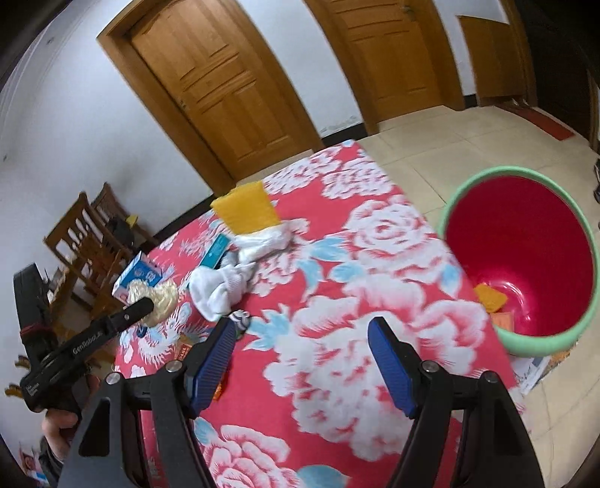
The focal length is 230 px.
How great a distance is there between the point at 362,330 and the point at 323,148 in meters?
1.697

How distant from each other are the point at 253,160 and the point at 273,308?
6.343 ft

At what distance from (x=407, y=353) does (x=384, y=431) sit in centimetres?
8.7

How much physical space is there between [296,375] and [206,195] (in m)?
1.959

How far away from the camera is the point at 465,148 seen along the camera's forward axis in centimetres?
100.7

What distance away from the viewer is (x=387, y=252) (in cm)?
20.5

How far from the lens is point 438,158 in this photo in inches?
41.59

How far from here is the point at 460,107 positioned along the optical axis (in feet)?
4.108

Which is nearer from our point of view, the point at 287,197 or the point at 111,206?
the point at 287,197

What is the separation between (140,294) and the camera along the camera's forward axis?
20.4 centimetres

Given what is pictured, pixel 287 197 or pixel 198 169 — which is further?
pixel 198 169

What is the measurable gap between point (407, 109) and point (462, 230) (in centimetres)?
188.8

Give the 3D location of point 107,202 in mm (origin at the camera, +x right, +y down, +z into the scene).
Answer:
(-1824, -557, 1550)

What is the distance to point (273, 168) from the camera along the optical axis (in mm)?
1850

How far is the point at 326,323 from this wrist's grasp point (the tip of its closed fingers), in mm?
69

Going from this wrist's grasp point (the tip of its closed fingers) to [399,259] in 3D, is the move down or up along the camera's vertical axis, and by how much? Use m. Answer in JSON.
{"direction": "up", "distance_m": 0.038}

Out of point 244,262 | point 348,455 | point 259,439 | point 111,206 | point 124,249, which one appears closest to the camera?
point 348,455

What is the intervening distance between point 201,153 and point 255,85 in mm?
717

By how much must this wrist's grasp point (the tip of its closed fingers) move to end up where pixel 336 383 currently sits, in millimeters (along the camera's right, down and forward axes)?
(26, 56, 27)

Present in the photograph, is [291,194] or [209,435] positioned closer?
[209,435]

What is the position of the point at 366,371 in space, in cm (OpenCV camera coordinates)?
(4.9, 8.1, 15.2)

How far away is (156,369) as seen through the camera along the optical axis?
0.841 ft

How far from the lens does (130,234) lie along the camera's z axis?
5.214 feet

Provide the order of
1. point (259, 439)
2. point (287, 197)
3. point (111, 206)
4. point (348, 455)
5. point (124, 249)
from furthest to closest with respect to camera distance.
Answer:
point (111, 206) > point (124, 249) > point (287, 197) > point (259, 439) > point (348, 455)

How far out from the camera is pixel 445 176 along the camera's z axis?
958 millimetres

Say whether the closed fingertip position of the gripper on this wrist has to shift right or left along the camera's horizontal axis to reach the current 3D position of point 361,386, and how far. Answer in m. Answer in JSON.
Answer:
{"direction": "right", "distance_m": 0.043}

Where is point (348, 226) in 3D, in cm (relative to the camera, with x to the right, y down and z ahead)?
(5.4, -3.9, 25.2)
